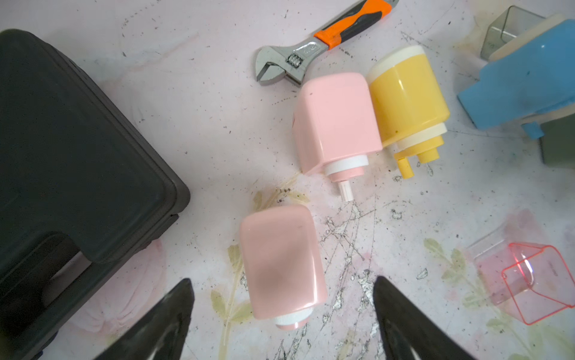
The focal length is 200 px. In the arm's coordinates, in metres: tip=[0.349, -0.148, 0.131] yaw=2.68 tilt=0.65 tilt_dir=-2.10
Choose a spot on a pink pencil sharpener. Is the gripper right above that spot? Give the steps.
Pink pencil sharpener: pixel (281, 265)
Where the gripper would land: (280, 267)
Offset right in the picture ≈ 0.000 m
Offset up in the picture ≈ 0.001 m
Picture right, in the arm's axes = (cos(yaw), sin(yaw)) = (cos(2.68), sin(2.68)) = (-0.895, 0.445)
Picture up, in the arm's axes = (-sin(yaw), cos(yaw)) = (-0.445, -0.895)
Move = offset right × picture right + offset up × picture up = 0.000 × (-0.895, 0.445) + 0.001 × (-0.445, -0.895) = (0.000, -0.001) m
New position = tip + move = (0.349, -0.148) + (0.000, -0.001) = (0.349, -0.149) m
Length of the move = √(0.000² + (-0.001)²) = 0.001 m
Lined up (within 0.02 m)? 0.001 < 0.02, so yes
